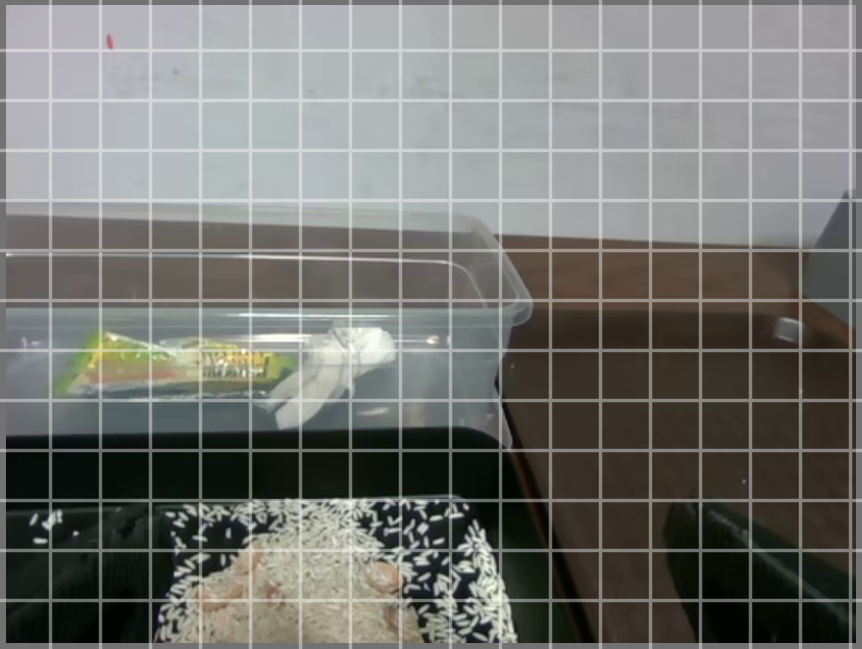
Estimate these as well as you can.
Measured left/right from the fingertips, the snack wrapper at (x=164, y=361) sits 11.7 centimeters left.
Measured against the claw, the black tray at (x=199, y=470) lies left.
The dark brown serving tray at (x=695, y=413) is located 34.2 centimeters from the end effector's fingertips.
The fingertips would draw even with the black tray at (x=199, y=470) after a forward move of 14.8 centimeters.
